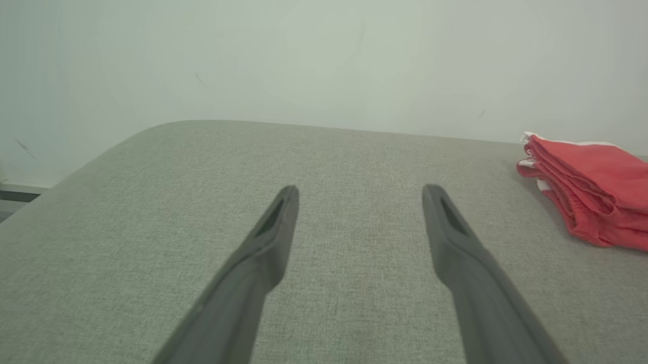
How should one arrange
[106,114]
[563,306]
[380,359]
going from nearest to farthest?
[380,359] < [563,306] < [106,114]

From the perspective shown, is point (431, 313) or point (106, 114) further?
point (106, 114)

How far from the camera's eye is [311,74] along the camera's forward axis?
625 millimetres

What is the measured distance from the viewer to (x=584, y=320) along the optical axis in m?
0.20

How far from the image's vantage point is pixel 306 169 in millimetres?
356

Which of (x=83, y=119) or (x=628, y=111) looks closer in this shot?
(x=628, y=111)

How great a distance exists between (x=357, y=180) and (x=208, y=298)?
0.28 meters

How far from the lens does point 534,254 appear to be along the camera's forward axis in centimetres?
24.6

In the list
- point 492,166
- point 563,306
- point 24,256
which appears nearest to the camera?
point 563,306

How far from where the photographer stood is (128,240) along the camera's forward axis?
26.9cm

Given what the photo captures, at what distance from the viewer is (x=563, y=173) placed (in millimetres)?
284

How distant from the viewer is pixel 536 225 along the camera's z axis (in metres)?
0.27

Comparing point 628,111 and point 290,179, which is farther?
point 628,111

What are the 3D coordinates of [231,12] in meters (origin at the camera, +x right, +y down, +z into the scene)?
(-0.170, -0.316, 0.588)

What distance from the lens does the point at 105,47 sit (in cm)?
64.3

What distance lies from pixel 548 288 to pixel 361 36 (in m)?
0.52

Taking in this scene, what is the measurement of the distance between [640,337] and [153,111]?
2.717ft

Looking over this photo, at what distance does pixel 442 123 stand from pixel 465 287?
632 mm

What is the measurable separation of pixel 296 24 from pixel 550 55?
49.9 cm

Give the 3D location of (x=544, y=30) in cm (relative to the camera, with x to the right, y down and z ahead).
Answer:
(42.0, -29.2, 53.3)

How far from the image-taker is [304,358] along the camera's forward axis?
0.19 metres

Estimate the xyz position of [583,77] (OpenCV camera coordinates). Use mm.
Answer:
(529, -216, 562)

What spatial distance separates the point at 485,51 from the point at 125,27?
2.297ft
